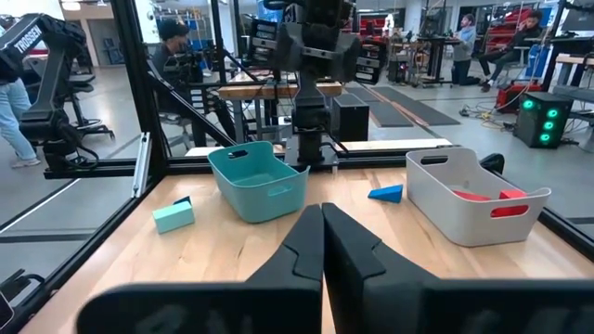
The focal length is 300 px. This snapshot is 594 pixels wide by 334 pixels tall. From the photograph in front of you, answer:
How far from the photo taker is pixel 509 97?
3.751 m

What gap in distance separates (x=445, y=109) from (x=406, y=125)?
3.575 ft

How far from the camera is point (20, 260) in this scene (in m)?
1.693

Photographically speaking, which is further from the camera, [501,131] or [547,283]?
[501,131]

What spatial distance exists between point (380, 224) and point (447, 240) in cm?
10.2

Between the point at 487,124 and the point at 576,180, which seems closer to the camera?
the point at 576,180

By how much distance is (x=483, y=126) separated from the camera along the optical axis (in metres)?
3.537

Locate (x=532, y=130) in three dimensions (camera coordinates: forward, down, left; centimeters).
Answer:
(294.6, -33.8, -234.3)

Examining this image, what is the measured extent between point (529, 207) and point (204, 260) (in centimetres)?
46.3

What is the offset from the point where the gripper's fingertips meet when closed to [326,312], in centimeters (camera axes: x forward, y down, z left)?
(23.4, 15.1, -2.5)

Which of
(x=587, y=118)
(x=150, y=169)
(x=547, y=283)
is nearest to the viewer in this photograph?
(x=547, y=283)

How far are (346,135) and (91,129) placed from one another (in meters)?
2.931

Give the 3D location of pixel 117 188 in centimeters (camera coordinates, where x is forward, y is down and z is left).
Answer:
(252.1, 20.5, 150.3)

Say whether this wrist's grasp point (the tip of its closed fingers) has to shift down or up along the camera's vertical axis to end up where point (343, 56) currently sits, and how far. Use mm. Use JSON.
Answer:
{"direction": "up", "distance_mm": 166}

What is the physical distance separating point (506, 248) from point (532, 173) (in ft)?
8.378

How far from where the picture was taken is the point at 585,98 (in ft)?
9.181

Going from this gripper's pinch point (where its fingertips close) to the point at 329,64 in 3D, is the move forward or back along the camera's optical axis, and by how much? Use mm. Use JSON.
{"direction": "forward", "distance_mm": 315}

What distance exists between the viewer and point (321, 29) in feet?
1.381

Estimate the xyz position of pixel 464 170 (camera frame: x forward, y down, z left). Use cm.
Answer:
(58.1, 1.1, -32.9)

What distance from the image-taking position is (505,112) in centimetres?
383.8

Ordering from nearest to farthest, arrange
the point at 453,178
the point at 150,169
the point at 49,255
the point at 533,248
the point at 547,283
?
1. the point at 547,283
2. the point at 533,248
3. the point at 453,178
4. the point at 150,169
5. the point at 49,255

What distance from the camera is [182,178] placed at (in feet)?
2.275

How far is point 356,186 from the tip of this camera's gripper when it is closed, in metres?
0.532

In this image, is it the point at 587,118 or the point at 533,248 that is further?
the point at 587,118

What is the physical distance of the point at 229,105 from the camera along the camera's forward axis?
2059mm

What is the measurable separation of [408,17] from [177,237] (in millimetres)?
5618

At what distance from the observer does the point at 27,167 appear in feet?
9.671
